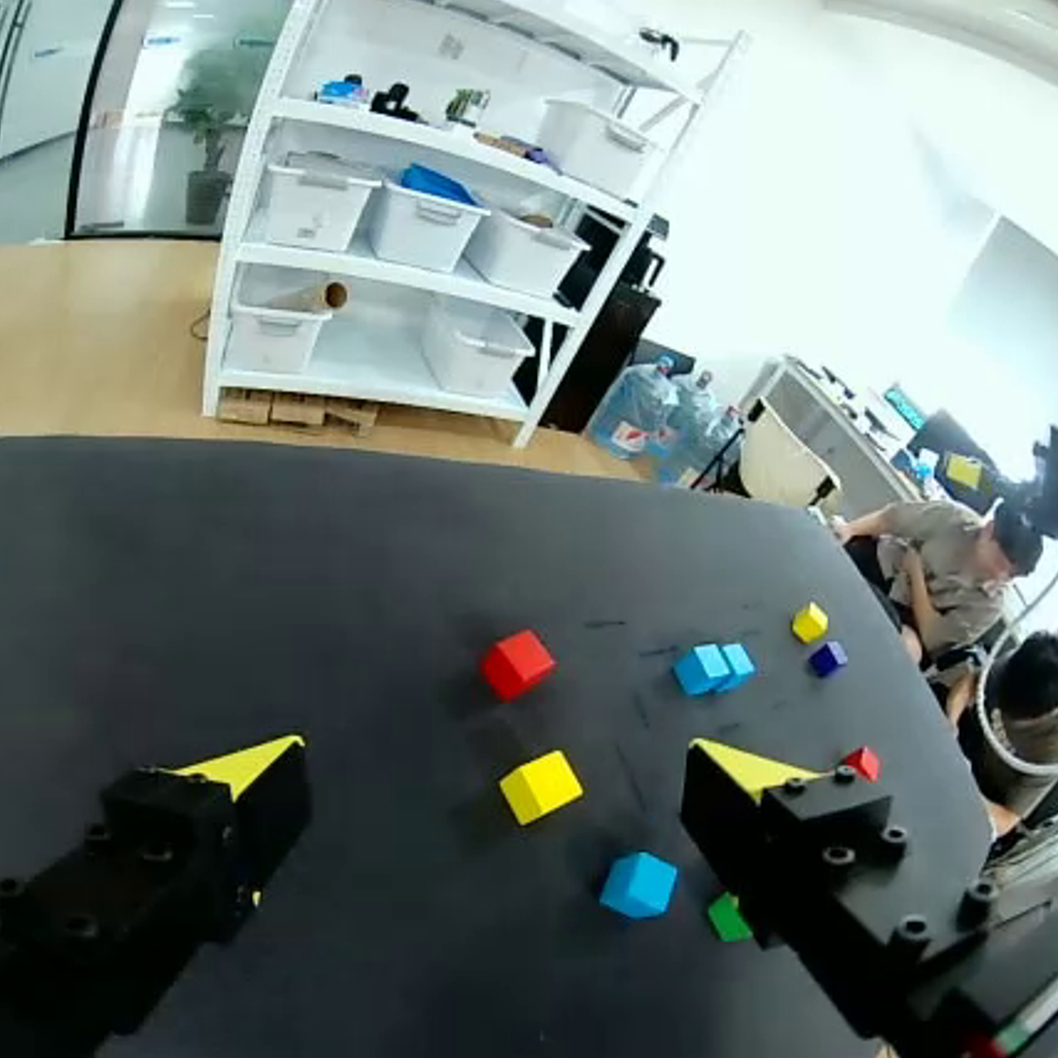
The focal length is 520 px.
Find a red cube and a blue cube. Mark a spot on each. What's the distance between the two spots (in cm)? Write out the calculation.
Red cube: at (516, 662), depth ≈ 31.8 cm
Blue cube: at (638, 890), depth ≈ 24.0 cm
Difference in the image plane ≈ 13.8 cm
Depth difference = 31.8 - 24.0 = 7.8 cm
Straight-line distance = √(difference in the image plane² + depth difference²) = √(13.8² + 7.8²) = 15.9 cm
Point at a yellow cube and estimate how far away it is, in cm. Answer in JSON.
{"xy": [538, 786], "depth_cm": 26.6}
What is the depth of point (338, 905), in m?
0.21
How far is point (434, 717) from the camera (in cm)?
30.4
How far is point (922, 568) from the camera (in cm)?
122.9
